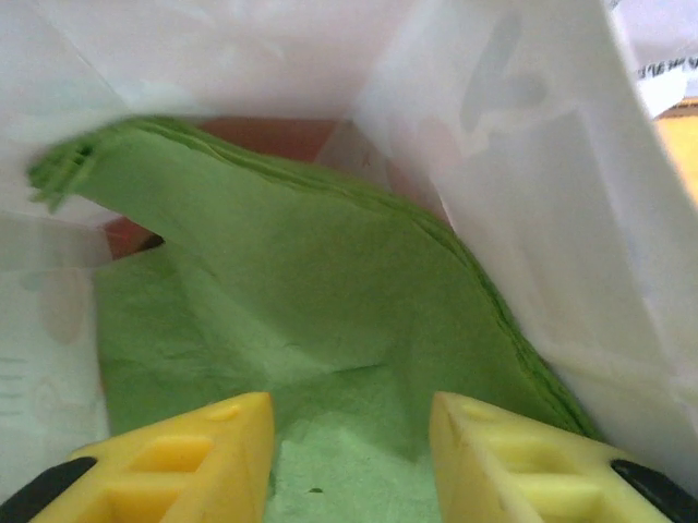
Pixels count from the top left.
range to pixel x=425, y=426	0.112 meters
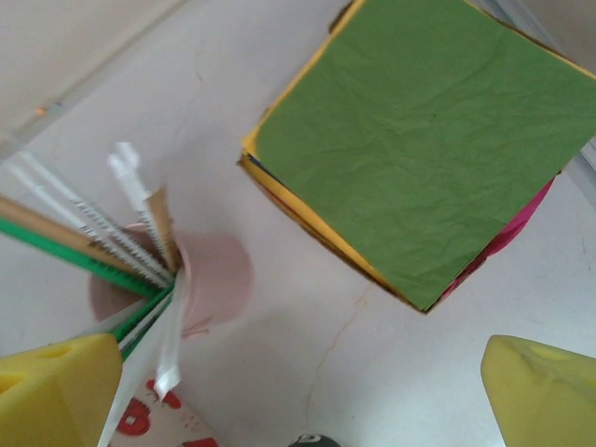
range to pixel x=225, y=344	0.368 meters
